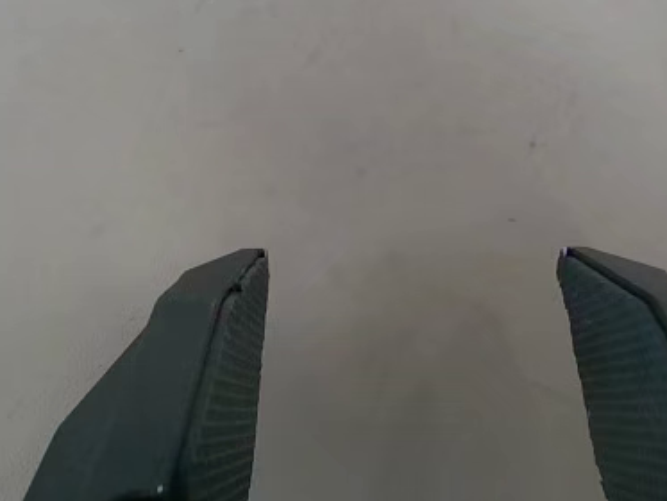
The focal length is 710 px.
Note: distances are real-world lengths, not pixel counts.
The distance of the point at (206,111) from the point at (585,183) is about 7.0 cm.
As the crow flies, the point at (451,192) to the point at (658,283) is 4.9 cm.
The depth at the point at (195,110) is 13.0 cm.
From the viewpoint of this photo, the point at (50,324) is 11.0 cm away.
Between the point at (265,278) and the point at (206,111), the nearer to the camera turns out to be the point at (265,278).
